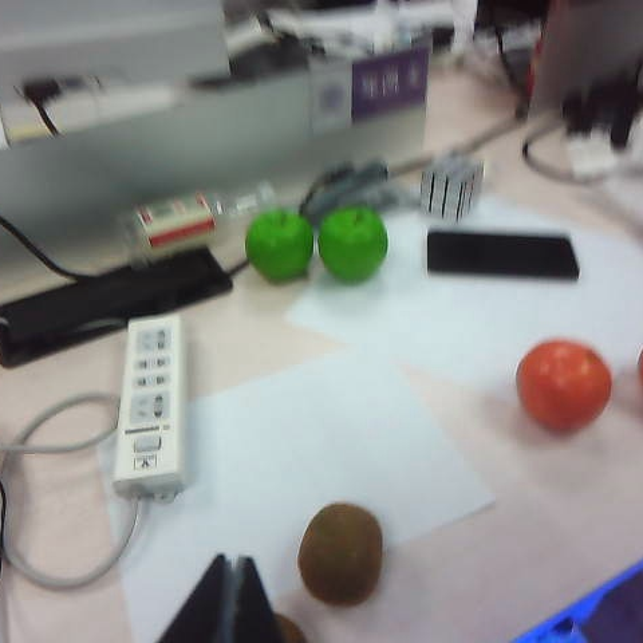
[request] If the image were flipped only top to bottom, which side of the black phone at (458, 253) would the kiwi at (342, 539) be on, right or left?
[reply] left
[request] Which way in the image would the white power strip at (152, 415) need to slide to cover the black phone, right or left?
[reply] right
[request] From the camera's view, to catch the kiwi before it topples sideways into the white power strip, put the support on its right or left side?
[reply] left
[request] A shout from the camera bounces off each object. Which of the black phone or the kiwi sends its echo back quicker?
[reply] the kiwi
[request] For which would a laser rangefinder at the camera measure a longer light flight time: the kiwi or the black phone?
[reply] the black phone
